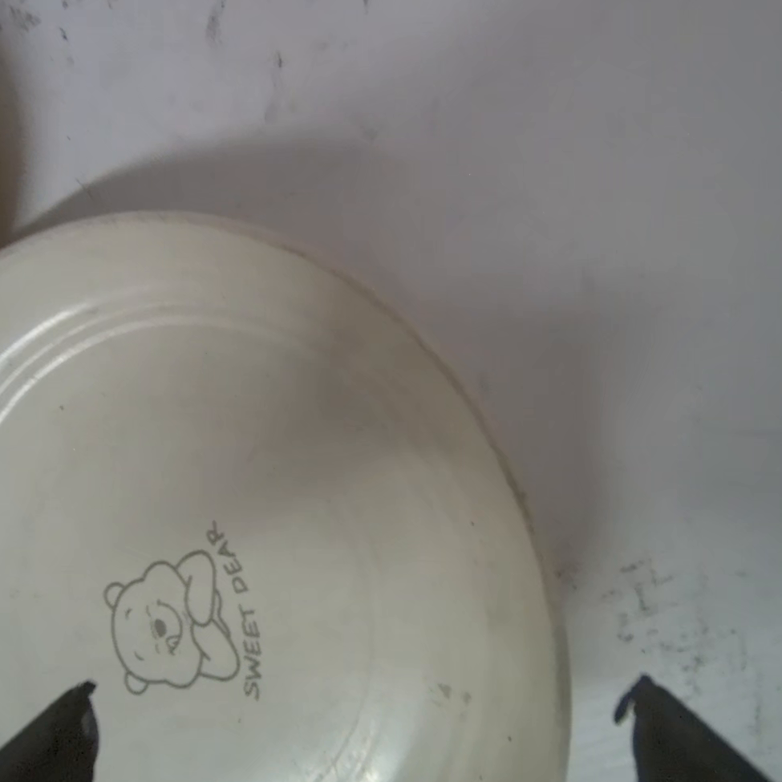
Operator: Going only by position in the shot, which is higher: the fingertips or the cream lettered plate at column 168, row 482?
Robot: The cream lettered plate at column 168, row 482
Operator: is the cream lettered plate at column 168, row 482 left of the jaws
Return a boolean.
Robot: True
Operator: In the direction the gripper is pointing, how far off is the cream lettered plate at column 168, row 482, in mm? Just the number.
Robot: 69
